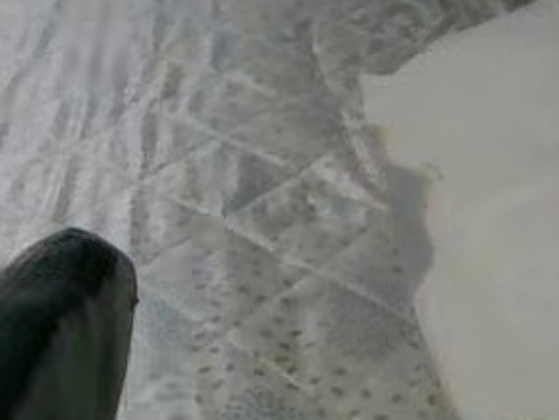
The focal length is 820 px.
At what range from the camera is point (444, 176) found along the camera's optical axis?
1.736 ft

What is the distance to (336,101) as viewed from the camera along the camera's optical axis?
0.83 metres

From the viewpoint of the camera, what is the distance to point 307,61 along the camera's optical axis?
91.2 cm

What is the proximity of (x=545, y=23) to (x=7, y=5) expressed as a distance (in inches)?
28.90

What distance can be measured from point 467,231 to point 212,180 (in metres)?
0.31

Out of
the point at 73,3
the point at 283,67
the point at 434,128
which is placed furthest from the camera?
the point at 73,3

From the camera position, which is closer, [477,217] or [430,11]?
[477,217]

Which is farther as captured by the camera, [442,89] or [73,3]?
[73,3]

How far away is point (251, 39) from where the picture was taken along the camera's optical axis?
96.1cm

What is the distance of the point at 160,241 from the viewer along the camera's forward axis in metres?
0.67

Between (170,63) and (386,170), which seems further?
(170,63)

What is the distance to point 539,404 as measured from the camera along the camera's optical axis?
1.245 feet

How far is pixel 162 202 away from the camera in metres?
0.71

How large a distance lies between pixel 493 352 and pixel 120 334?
13.75 inches

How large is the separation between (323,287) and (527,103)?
0.20m

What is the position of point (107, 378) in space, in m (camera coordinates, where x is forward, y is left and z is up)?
(0.094, 0.019, -0.019)

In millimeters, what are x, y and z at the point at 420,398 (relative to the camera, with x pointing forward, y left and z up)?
(525, -91, -122)

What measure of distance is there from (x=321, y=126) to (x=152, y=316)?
0.947 feet

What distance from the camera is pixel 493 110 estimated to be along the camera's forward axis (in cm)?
54.1

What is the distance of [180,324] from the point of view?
23.15 inches

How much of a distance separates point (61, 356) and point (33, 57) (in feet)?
3.05

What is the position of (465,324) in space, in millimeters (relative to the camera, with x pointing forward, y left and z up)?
(447, -102, -63)

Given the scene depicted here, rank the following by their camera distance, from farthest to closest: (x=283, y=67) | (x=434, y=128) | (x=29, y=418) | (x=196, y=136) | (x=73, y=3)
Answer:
1. (x=73, y=3)
2. (x=283, y=67)
3. (x=196, y=136)
4. (x=434, y=128)
5. (x=29, y=418)
